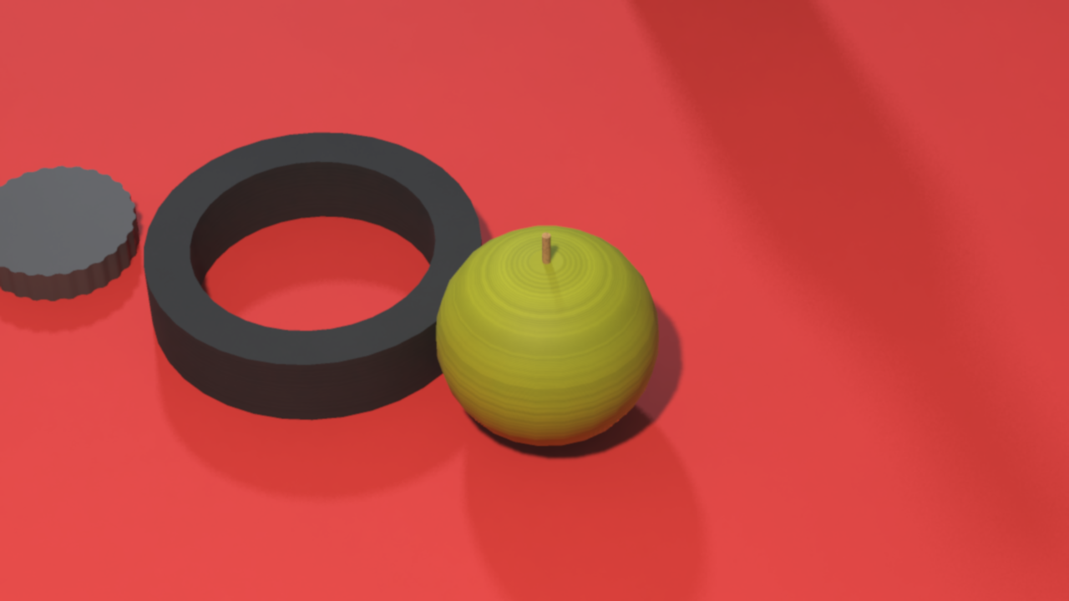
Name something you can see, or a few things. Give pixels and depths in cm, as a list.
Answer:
- cap (64, 233): 88.0 cm

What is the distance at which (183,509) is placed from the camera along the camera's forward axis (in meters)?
0.81

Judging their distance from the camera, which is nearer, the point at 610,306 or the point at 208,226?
the point at 610,306

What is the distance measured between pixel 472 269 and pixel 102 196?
15.2 cm

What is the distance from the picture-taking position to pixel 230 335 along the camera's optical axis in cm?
82.9

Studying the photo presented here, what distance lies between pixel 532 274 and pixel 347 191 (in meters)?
0.12

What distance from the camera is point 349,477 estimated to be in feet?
2.69

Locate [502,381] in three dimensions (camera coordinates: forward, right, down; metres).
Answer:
(0.791, -0.009, 0.023)

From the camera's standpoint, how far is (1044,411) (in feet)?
2.74

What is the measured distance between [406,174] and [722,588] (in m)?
0.18

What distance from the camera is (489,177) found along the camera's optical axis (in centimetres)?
91.3

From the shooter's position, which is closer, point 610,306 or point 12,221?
point 610,306

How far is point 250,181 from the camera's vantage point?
88.0 centimetres

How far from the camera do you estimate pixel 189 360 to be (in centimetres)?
83.9

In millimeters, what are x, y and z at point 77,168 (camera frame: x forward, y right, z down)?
(902, -149, -43)

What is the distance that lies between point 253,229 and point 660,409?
0.15m

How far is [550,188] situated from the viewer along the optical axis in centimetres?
90.9

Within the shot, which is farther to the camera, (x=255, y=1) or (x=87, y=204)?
(x=255, y=1)
